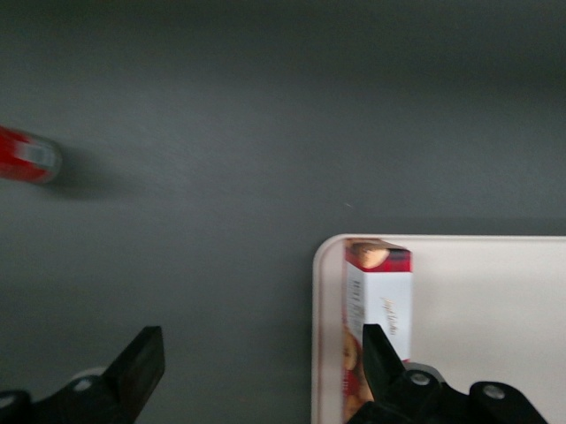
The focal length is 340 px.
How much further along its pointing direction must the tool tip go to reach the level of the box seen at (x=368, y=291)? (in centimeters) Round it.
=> Around 10 cm
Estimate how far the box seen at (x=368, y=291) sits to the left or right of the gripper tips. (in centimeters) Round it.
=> Right: 8 cm
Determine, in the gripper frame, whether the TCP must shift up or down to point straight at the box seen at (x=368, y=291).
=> Down
